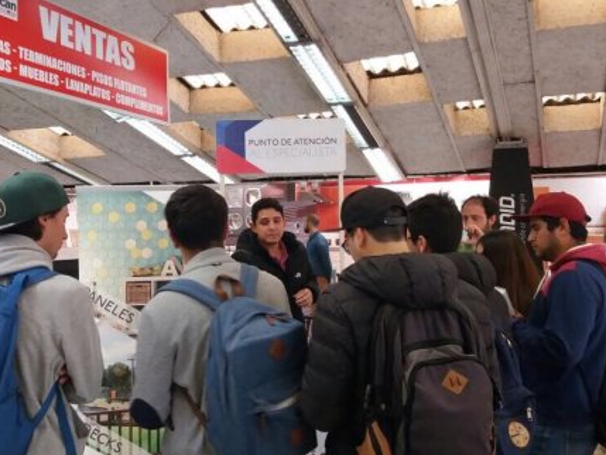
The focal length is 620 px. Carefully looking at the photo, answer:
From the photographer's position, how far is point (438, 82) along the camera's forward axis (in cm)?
787

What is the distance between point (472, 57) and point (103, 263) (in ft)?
17.1

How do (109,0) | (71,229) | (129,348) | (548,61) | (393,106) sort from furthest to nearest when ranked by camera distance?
(71,229) > (393,106) > (548,61) > (109,0) > (129,348)

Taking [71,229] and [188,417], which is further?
[71,229]

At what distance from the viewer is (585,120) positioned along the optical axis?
968 cm

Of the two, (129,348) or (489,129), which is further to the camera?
(489,129)

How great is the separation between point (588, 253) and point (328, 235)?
4865mm

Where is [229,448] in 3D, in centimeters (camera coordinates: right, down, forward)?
(-17, 52, 145)

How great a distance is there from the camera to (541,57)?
717 cm

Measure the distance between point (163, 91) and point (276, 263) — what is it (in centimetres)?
190

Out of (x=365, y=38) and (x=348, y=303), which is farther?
(x=365, y=38)

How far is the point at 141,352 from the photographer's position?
5.08 ft

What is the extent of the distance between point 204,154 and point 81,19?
24.3 ft

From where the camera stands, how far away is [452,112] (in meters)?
9.70

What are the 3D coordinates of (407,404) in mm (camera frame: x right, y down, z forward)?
(211, 358, 1258)

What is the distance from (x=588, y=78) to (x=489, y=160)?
3124mm

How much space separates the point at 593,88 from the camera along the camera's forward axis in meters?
7.96

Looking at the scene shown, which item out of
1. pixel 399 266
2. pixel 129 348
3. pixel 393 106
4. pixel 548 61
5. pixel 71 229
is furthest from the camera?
pixel 71 229

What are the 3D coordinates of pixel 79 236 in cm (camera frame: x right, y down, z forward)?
(-131, 5, 364)

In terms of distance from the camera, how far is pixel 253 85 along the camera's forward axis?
26.8ft

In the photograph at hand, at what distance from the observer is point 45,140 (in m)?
11.4

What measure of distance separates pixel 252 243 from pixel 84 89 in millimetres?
1487

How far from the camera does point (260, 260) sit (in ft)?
11.1
